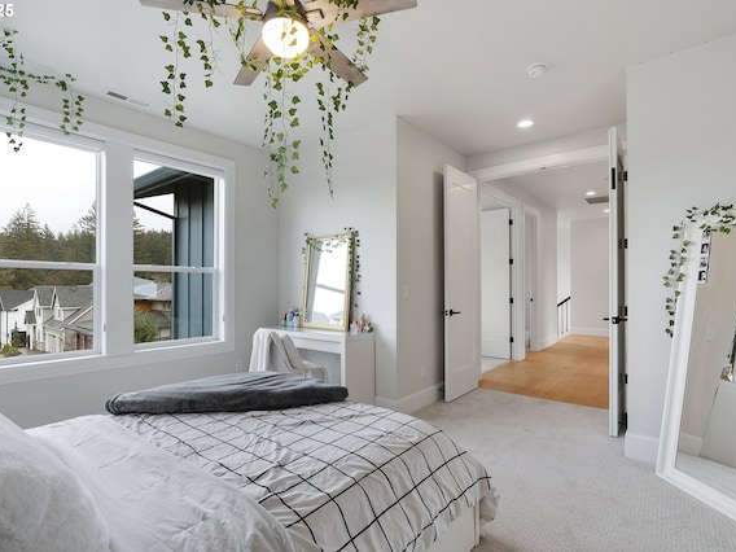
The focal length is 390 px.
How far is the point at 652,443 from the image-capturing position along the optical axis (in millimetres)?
2657

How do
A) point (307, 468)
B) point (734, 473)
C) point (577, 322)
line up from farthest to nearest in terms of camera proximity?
point (577, 322)
point (734, 473)
point (307, 468)

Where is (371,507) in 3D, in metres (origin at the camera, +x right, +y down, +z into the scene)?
(0.01, 0.73, 1.23)

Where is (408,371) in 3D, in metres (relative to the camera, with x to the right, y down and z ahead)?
(0.39, 0.91, 3.72)

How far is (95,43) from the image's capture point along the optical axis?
2.46 meters

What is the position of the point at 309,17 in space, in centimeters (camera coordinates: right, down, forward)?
(-25, -112, 168)

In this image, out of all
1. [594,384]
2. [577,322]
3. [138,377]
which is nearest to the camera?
[138,377]

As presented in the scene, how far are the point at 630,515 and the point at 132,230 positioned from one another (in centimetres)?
404

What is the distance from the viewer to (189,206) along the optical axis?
3.97 meters

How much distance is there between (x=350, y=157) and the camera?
12.9 ft

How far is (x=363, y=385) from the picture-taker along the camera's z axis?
3551mm

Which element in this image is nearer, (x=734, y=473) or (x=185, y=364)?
(x=734, y=473)

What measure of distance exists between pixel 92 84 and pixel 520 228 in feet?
18.4

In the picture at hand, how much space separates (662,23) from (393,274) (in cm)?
248

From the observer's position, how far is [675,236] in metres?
2.56

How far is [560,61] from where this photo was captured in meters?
2.68

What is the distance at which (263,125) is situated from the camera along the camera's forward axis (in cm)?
369

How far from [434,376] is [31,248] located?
3667 mm

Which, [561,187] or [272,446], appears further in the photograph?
[561,187]

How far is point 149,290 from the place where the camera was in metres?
3.60

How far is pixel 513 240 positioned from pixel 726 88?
150 inches

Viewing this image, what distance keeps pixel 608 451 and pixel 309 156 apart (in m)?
3.80
